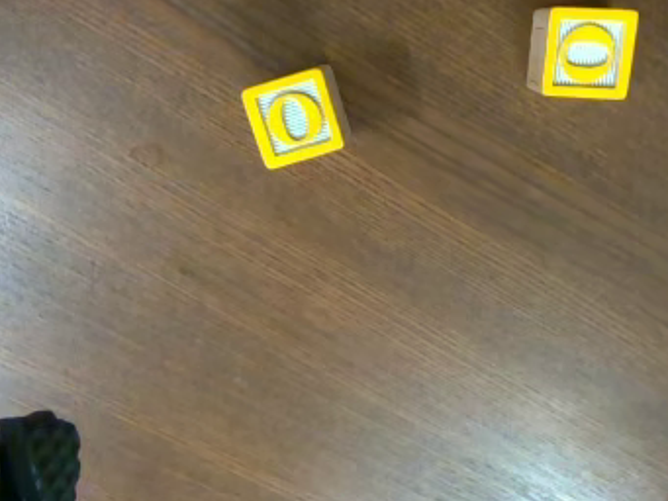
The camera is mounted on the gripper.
**Question:** In this picture, how far from the camera is the spot at pixel 61,229, in cm? Roughly is fine.
**Answer:** 29 cm

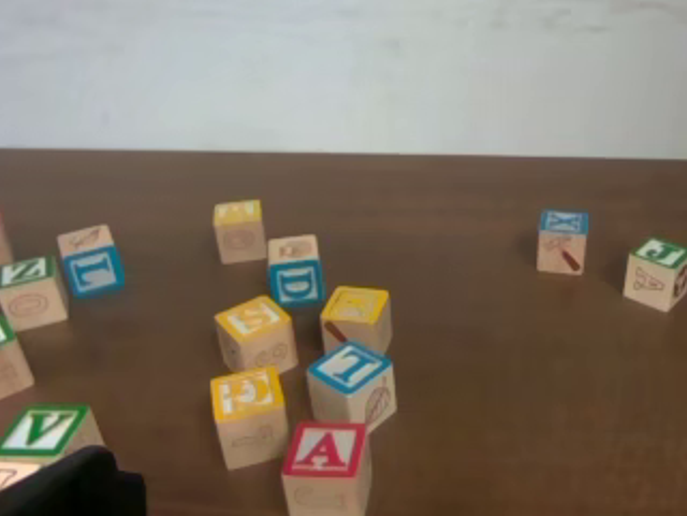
**Question:** In this picture, how far from the camera is the spot at pixel 82,244, in cm? Roughly is fine.
**Answer:** 47 cm

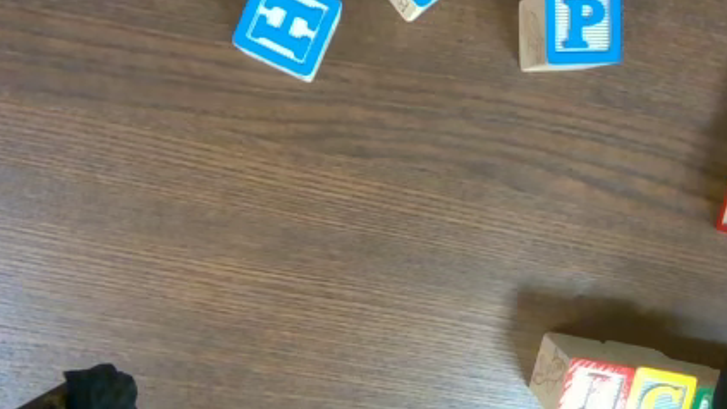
**Question:** In this picture, how far from the camera is the spot at pixel 507,7, in cm? Roughly is fine.
**Answer:** 23 cm

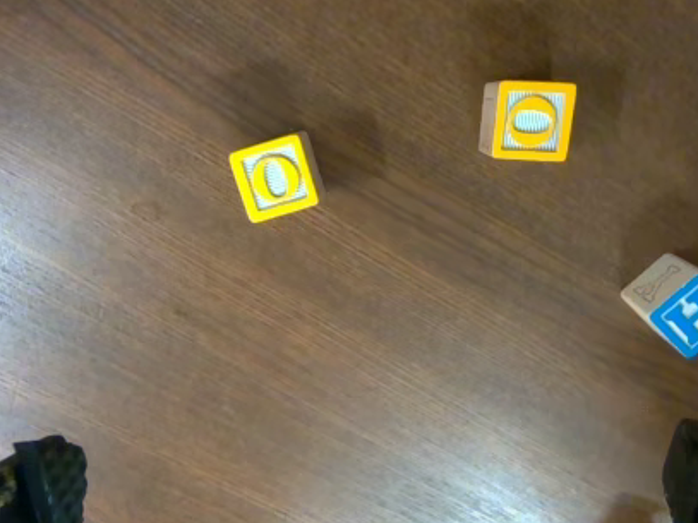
**Question:** In this picture, how far from the camera is the spot at pixel 402,204, in cm? Roughly is fine.
**Answer:** 26 cm

